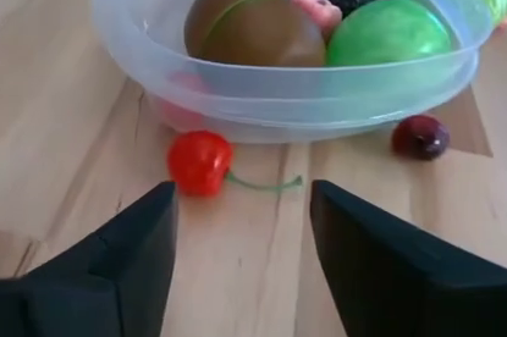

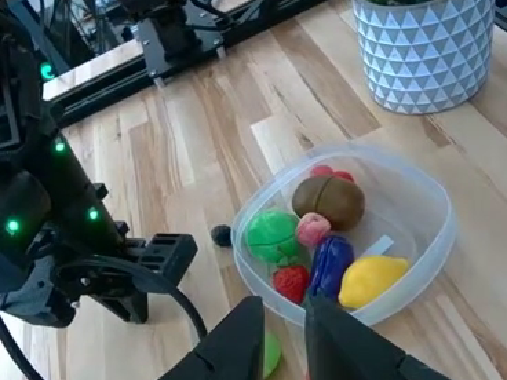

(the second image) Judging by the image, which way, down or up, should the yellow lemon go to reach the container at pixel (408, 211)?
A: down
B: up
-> B
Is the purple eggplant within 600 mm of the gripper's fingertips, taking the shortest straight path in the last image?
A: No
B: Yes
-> B
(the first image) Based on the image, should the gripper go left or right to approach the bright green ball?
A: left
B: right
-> B
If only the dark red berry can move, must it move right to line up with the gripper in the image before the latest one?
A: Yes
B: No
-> B
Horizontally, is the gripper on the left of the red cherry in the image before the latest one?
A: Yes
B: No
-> B
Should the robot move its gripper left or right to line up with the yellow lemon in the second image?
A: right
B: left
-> A
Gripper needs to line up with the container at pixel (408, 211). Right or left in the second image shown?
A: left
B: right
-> B
